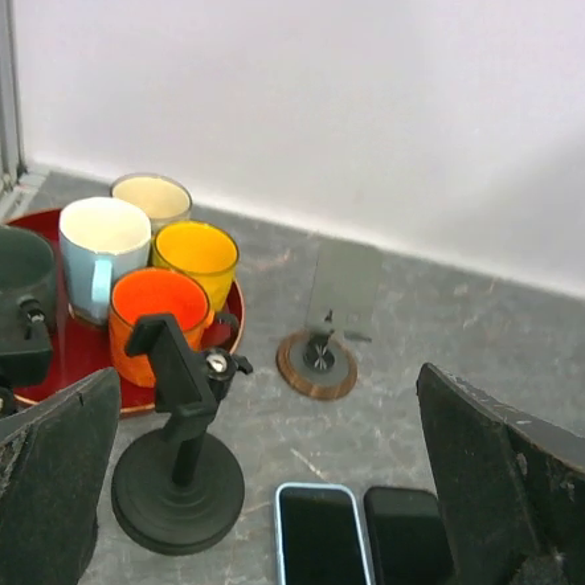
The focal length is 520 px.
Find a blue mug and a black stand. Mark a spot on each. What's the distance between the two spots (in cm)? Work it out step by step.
Blue mug: at (103, 230), depth: about 47.6 cm
Black stand: at (178, 482), depth: about 42.6 cm
Gap across the image: about 22.9 cm
Depth gap = 47.6 - 42.6 = 5.0 cm
Total distance = sqrt(gap across the image^2 + depth gap^2) = sqrt(22.9^2 + 5.0^2) = 23.4 cm
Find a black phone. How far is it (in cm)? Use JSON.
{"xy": [324, 575], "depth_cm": 41.6}
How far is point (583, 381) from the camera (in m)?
0.70
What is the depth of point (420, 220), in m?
0.79
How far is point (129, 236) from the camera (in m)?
0.48
